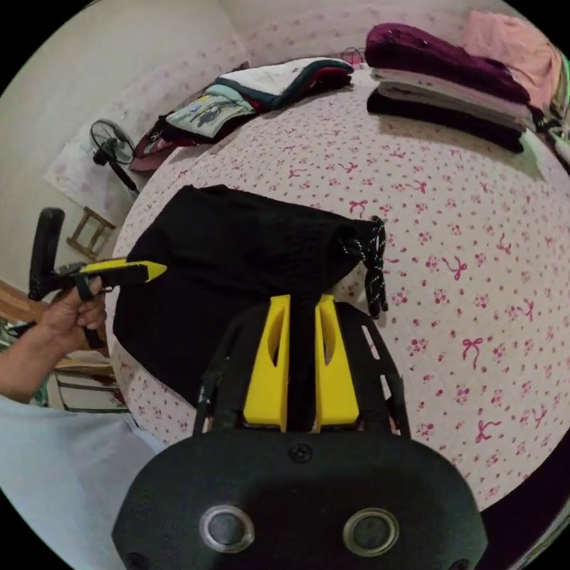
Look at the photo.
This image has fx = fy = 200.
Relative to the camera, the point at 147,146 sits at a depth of 121.1 centimetres.
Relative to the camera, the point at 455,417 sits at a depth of 12.2 centimetres.
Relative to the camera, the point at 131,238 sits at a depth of 44.9 centimetres.
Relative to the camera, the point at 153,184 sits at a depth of 55.2 centimetres.
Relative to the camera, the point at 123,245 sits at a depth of 45.6 centimetres.
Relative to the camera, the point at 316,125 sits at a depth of 36.9 centimetres.
